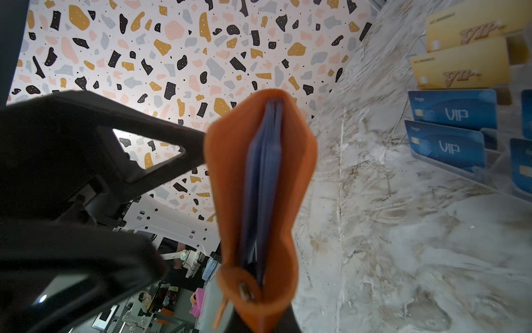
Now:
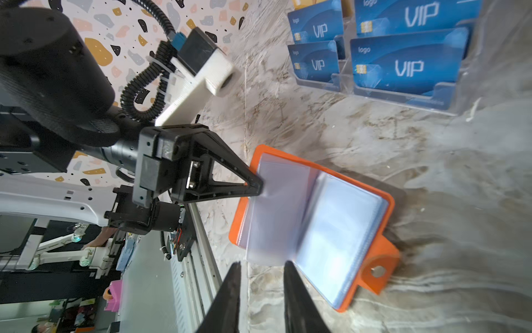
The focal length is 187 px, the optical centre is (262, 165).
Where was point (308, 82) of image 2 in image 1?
[429, 160]
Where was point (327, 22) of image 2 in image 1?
[469, 109]
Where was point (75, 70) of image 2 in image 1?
moved
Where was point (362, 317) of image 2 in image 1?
out of view
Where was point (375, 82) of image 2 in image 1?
out of view
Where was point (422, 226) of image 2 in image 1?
out of view
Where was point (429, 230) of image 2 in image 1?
out of view
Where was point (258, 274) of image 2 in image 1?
out of view
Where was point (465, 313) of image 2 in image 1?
out of view
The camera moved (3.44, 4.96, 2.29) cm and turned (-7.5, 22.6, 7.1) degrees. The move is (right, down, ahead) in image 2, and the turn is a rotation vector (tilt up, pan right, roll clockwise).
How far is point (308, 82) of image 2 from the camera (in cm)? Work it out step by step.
In image 1: (429, 160)
Lens distortion: small, but non-square pixels can throw off triangulation
Depth: about 25.9 cm
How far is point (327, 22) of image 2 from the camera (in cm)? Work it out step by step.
In image 1: (469, 109)
Lens distortion: small, but non-square pixels can throw off triangulation
Depth: about 19.9 cm
